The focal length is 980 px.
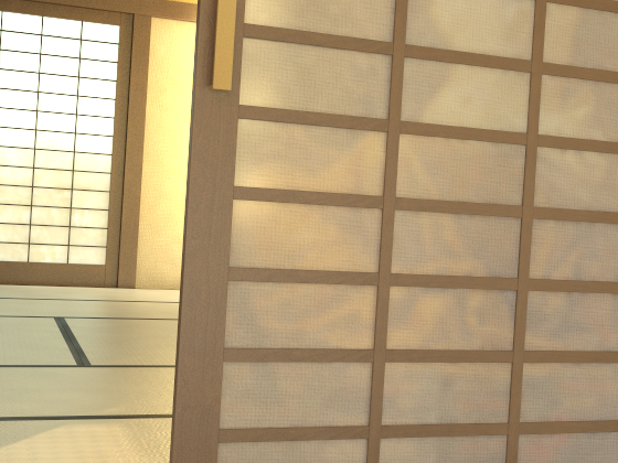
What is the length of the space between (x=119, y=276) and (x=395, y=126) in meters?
6.04

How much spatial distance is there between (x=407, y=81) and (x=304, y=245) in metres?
0.46

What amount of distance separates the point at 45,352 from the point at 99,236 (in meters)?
3.50

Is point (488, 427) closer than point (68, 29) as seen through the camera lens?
Yes

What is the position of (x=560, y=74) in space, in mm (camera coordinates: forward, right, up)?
(2416, 629, 394)

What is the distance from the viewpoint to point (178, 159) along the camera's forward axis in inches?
322

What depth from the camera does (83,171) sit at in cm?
796

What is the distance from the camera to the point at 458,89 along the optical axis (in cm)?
234

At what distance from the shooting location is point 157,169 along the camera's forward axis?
8139 millimetres

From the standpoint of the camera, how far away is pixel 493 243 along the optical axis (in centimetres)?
238

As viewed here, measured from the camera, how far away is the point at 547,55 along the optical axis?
2410 millimetres

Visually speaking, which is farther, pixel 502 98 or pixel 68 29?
pixel 68 29

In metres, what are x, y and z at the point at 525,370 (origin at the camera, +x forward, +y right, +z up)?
(2.43, 0.54, -0.35)

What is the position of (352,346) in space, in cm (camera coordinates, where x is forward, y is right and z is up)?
(228, 10, -27)

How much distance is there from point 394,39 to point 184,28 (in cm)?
613

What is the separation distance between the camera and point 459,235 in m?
2.35

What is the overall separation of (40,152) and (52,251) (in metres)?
0.79

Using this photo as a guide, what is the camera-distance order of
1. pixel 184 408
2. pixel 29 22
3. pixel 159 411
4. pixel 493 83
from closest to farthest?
pixel 184 408
pixel 493 83
pixel 159 411
pixel 29 22

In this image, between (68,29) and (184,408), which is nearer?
(184,408)

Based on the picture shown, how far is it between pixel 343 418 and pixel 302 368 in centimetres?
16

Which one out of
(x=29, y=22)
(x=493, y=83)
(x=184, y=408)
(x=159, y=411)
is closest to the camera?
(x=184, y=408)

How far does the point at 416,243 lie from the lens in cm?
232

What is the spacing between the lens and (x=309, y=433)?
7.39ft
